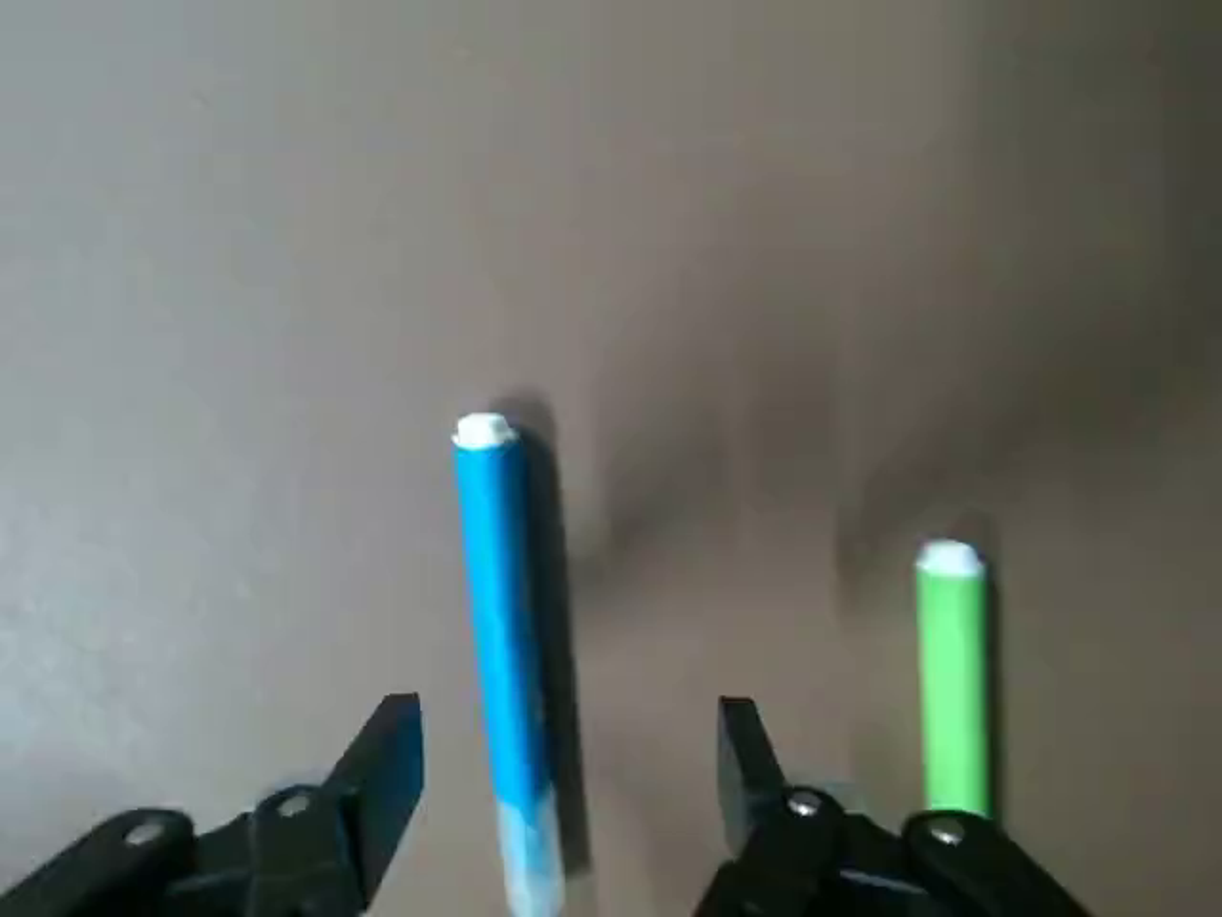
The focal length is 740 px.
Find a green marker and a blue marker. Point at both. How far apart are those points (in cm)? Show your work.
Green marker: pixel (953, 688), depth ~ 19.1 cm
Blue marker: pixel (501, 610), depth ~ 18.0 cm
Difference across the image ~ 11.8 cm
Depth difference = 19.1 - 18.0 = 1.1 cm
Distance = sqrt(difference across the image**2 + depth difference**2) = sqrt(11.8**2 + 1.1**2) = 11.9 cm
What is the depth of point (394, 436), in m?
0.18
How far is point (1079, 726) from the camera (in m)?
0.20
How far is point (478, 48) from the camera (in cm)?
16.9
